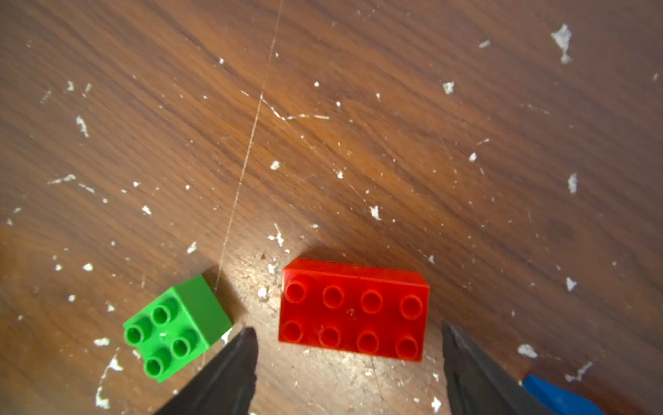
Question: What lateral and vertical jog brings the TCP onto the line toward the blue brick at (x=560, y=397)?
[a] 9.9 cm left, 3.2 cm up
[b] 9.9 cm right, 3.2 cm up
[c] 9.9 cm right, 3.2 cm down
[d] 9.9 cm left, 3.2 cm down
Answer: c

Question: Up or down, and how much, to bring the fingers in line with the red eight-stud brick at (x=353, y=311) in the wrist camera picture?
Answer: 0.7 cm up.

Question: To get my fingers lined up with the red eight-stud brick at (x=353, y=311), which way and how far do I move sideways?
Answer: 0.4 cm right.

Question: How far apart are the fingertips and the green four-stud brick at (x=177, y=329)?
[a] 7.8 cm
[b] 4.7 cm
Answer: a

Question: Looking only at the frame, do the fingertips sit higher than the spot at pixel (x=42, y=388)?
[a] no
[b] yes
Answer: b

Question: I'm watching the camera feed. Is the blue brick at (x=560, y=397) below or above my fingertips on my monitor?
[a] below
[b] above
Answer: a

